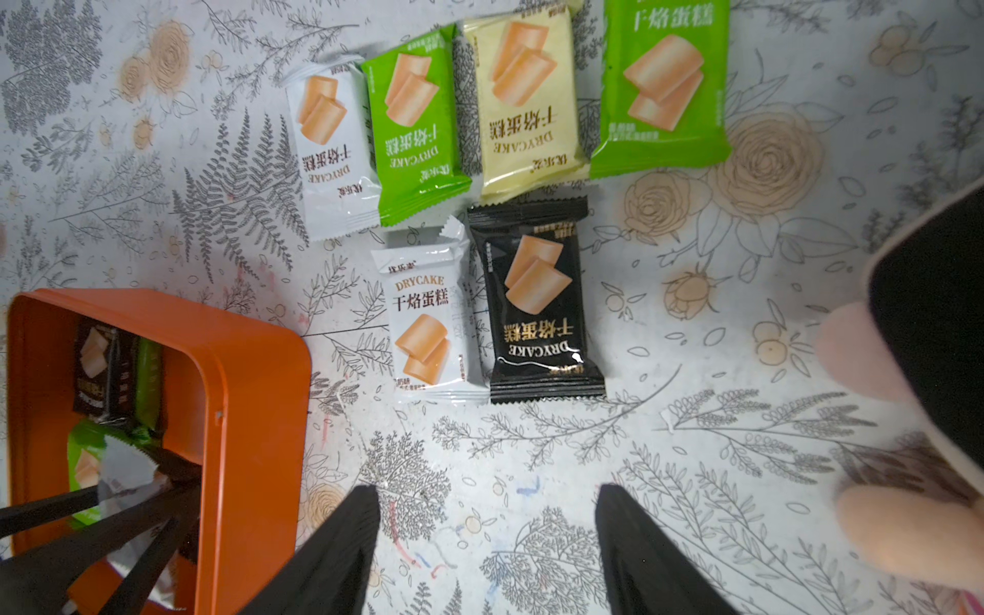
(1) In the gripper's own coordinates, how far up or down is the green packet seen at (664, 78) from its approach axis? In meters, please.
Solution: up: 0.102 meters
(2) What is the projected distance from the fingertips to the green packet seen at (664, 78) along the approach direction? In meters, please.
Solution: approximately 0.092 meters
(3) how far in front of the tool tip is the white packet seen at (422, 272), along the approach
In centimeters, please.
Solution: approximately 9.8 centimeters
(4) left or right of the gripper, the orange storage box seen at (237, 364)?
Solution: left
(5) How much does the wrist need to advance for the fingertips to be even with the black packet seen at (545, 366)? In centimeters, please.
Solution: approximately 6.6 centimeters
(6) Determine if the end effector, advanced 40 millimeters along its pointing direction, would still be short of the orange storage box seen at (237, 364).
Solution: yep
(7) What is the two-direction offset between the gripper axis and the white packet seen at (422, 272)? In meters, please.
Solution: left: 0.034 meters; up: 0.026 meters
